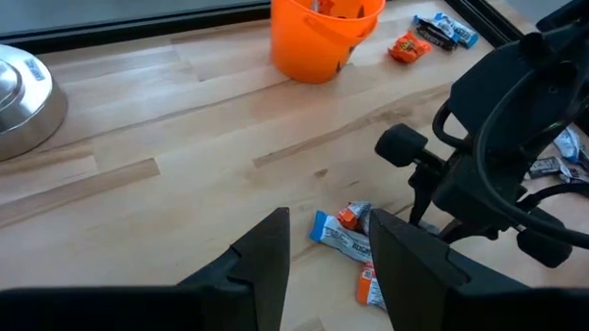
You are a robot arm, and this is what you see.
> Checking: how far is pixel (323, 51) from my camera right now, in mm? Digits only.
385
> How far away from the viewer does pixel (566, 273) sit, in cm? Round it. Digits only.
37
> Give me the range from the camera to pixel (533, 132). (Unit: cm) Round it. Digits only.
19
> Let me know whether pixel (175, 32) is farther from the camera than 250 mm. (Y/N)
Y
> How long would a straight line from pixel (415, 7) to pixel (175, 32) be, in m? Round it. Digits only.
0.46
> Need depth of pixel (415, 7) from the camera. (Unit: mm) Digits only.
606
